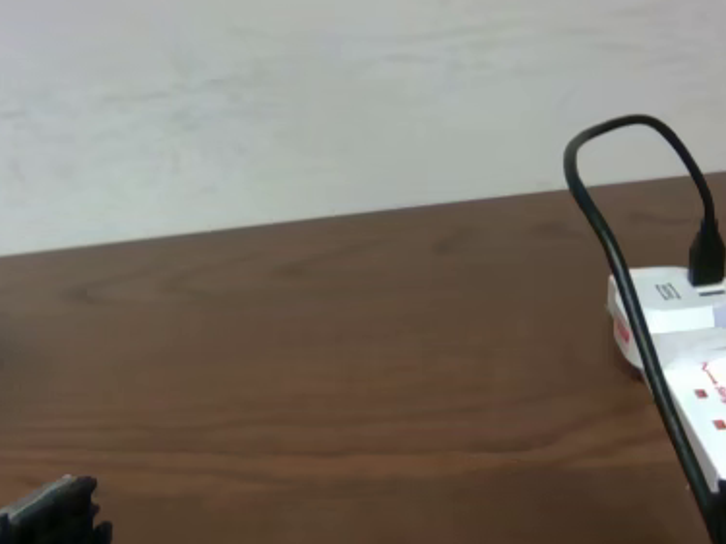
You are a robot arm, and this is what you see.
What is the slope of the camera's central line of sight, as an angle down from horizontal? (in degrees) 28
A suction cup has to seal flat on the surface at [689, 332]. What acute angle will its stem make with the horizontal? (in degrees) 7
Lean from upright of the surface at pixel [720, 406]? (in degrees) 85
